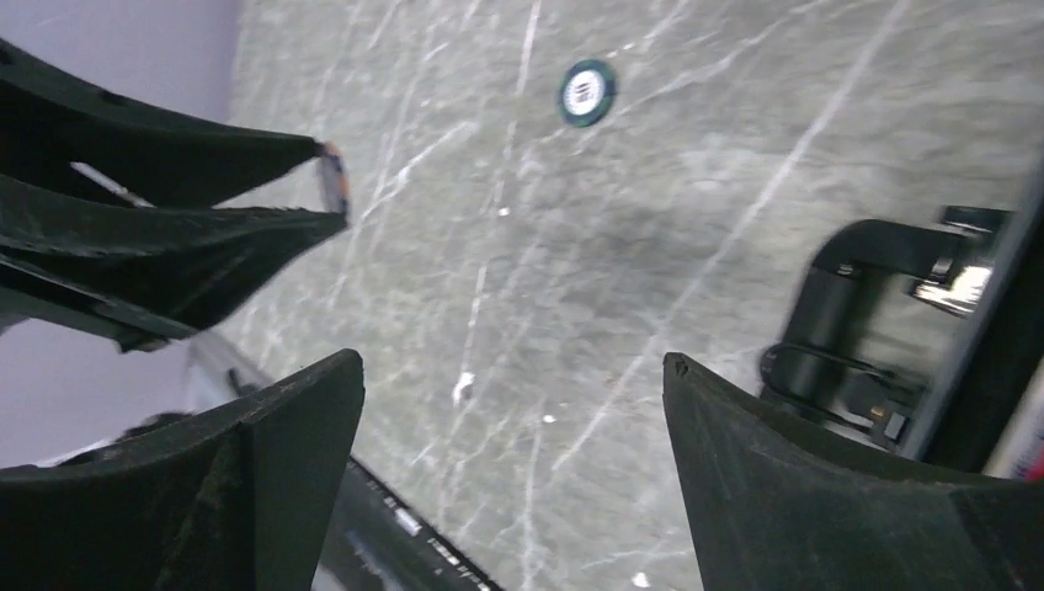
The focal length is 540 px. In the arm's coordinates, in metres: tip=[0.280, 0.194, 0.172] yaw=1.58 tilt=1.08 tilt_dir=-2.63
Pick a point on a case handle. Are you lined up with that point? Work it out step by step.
Case handle: pixel (818, 318)
Spot straight below the gripper: (734, 334)
Offset right in the image ~ 0.043 m
Offset up in the image ~ 0.009 m
Image right, in the arm's axes = (cos(yaw), sin(yaw)) = (cos(1.58), sin(1.58)) = (-0.009, 1.000)
Image up, in the arm's axes = (-sin(yaw), cos(yaw)) = (-1.000, -0.009)
Move = offset right * image right + offset up * image up = 0.043 * (-0.009, 1.000) + 0.009 * (-1.000, -0.009) = (-0.009, 0.043) m
Target = tip + move = (0.280, 0.194) + (-0.009, 0.043) = (0.271, 0.237) m
Distance to move = sqrt((-0.009)**2 + 0.043**2) = 0.044 m
Lined up (within 0.02 m)? 0.044 >= 0.02, so no
